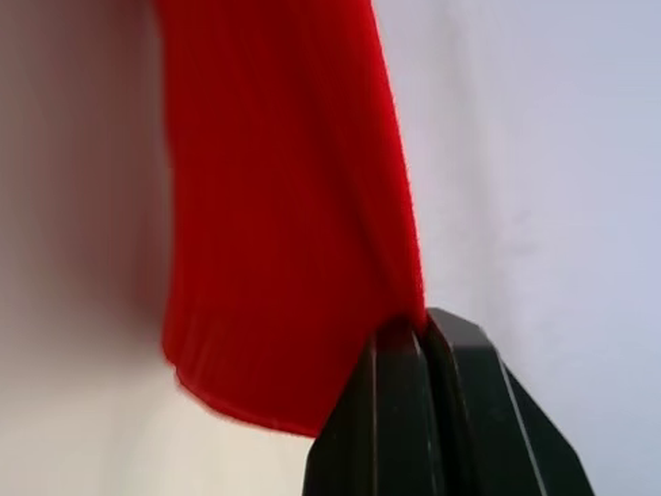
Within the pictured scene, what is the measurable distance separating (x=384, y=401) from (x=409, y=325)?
1.8 centimetres

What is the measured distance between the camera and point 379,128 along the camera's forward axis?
8.8 centimetres

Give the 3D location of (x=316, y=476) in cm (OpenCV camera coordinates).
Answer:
(-0.2, 2.7, 6.2)

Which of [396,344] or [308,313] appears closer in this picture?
[396,344]

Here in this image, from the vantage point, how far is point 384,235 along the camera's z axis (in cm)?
8.8

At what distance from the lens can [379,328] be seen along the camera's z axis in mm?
81

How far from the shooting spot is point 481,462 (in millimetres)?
59

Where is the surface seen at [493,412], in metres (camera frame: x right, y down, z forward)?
(0.020, 0.020, 0.064)

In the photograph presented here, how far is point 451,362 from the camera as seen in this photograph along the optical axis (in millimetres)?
71

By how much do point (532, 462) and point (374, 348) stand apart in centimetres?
2.6

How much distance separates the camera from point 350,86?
90 mm

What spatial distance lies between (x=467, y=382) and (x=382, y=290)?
25 millimetres

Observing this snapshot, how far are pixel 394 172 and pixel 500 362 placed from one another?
0.115 feet

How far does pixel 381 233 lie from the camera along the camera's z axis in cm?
8.8

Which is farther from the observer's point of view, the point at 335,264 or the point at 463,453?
the point at 335,264

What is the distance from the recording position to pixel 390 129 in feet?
0.290

